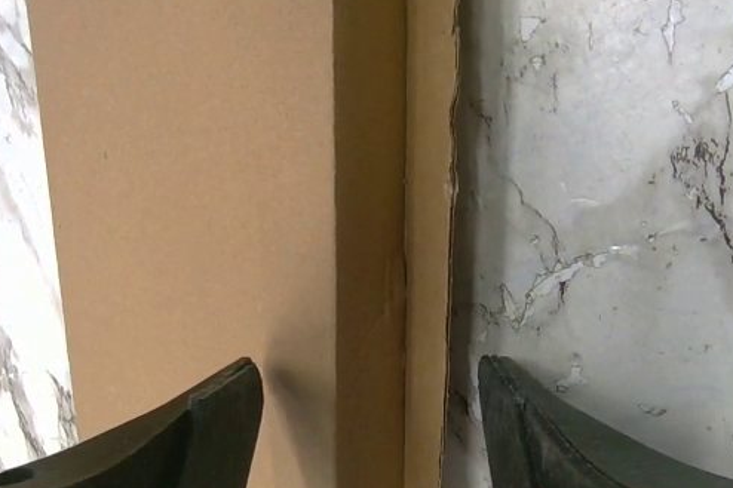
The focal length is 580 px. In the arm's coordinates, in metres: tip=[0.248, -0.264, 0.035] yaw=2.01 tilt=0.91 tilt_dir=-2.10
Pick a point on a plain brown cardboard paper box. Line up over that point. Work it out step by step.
Plain brown cardboard paper box: at (247, 91)
Where the gripper would land: (370, 370)
Offset right in the picture ~ -0.026 m
Offset up in the picture ~ 0.069 m
Picture right, in the arm's axes = (cos(yaw), sin(yaw)) = (cos(2.01), sin(2.01)) = (-0.425, 0.905)
Picture up, in the arm's axes = (-sin(yaw), cos(yaw)) = (-0.905, -0.425)
Move = offset right * picture right + offset up * picture up = -0.026 * (-0.425, 0.905) + 0.069 * (-0.905, -0.425) = (-0.051, -0.053) m
New position = tip + move = (0.248, -0.264) + (-0.051, -0.053) = (0.197, -0.317) m
Length of the move = sqrt((-0.051)**2 + (-0.053)**2) = 0.074 m
Lined up to begin with (within 0.02 m)? 0.074 >= 0.02, so no
